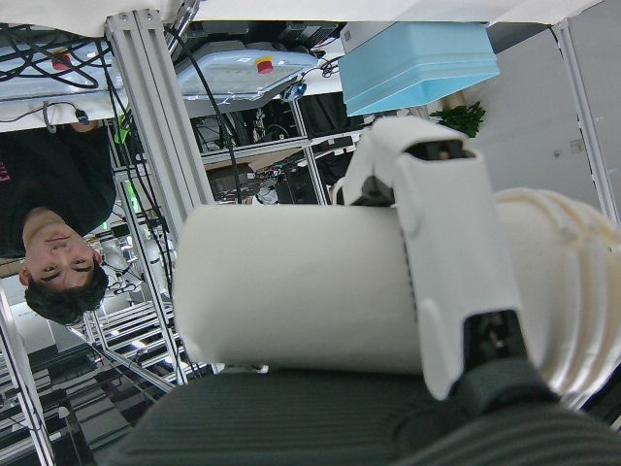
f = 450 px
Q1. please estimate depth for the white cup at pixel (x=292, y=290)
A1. Around 0.107 m.

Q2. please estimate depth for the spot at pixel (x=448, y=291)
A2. Around 0.080 m.

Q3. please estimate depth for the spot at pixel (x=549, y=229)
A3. Around 0.100 m.

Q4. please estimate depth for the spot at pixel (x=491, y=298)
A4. Around 0.078 m.

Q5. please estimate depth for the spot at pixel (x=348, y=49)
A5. Around 1.033 m.

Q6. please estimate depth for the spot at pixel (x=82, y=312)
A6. Around 1.188 m.

